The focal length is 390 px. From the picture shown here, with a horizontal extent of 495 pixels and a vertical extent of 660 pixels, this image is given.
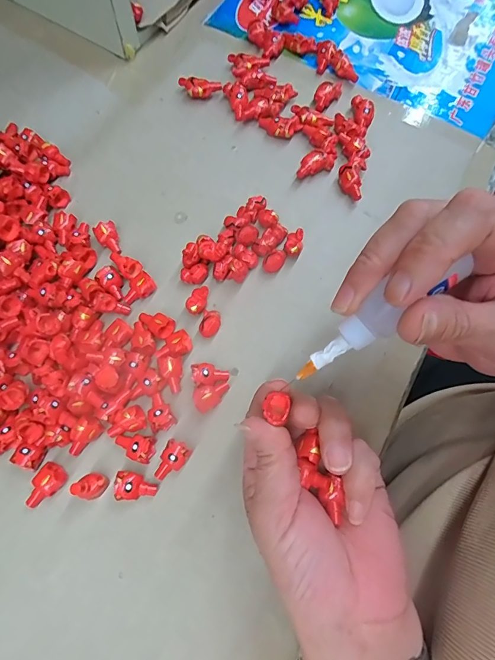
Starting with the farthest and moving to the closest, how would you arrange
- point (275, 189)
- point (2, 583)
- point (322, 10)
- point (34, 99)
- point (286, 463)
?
point (322, 10) → point (34, 99) → point (275, 189) → point (2, 583) → point (286, 463)

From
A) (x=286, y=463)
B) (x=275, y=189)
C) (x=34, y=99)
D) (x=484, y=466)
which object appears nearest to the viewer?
(x=286, y=463)

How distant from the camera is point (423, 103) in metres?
0.367

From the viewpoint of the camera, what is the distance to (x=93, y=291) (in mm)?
277

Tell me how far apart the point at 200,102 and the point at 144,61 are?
0.083m

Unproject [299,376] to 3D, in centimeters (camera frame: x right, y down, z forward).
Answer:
(2.6, 2.3, 19.5)

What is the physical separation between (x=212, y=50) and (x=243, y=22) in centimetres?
4.9

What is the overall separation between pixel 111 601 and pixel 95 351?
0.492 ft

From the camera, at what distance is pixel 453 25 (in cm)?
40.3

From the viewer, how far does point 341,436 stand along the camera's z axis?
0.205 m

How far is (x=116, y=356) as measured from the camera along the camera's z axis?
0.263m

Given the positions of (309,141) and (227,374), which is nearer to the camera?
(227,374)

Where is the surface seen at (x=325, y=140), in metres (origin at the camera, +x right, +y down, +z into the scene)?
(0.066, -0.160, 0.329)

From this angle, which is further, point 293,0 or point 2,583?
point 293,0

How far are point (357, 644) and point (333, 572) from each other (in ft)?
0.112

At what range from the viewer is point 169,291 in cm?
29.6

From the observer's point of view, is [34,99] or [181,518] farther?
[34,99]

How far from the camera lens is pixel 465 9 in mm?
411

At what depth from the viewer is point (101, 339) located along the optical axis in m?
0.271

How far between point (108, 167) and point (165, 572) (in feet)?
1.015

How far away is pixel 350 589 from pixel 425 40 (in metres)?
0.484

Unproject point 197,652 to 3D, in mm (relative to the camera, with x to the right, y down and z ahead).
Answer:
(-28, 181, 219)

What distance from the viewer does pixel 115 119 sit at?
1.165 feet
